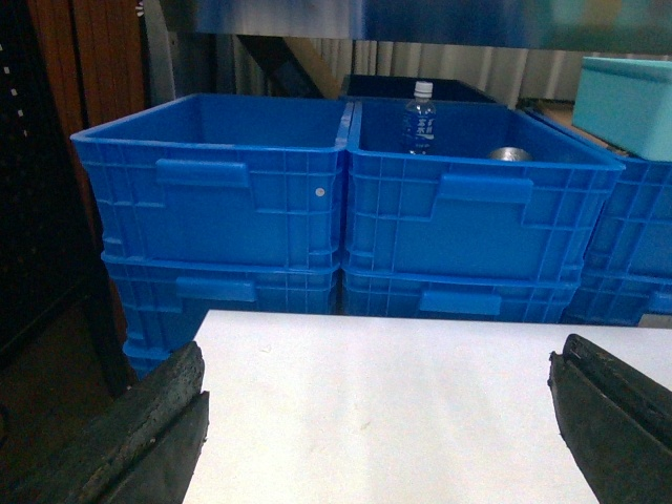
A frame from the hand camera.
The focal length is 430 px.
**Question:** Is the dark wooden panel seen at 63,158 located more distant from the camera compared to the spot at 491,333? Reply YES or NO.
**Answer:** YES.

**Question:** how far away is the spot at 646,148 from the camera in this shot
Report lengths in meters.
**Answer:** ~0.494 m.

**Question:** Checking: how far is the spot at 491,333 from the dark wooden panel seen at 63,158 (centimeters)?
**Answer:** ~93.0 cm.

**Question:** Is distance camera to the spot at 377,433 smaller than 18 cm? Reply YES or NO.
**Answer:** NO.

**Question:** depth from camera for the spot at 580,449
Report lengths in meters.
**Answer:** ~0.092 m.

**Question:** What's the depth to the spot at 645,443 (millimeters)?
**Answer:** ~72 mm.

